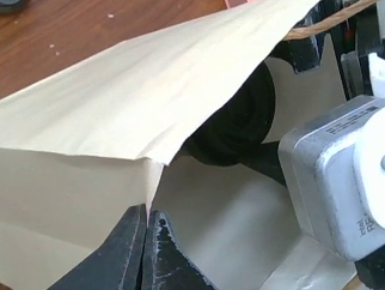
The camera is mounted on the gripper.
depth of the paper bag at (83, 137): 17.2 cm
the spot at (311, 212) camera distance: 15.2 cm
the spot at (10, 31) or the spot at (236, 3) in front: the spot at (10, 31)
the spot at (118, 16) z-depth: 53.0 cm
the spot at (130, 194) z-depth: 14.8 cm
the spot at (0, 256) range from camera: 26.8 cm
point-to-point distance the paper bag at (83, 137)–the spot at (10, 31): 35.0 cm
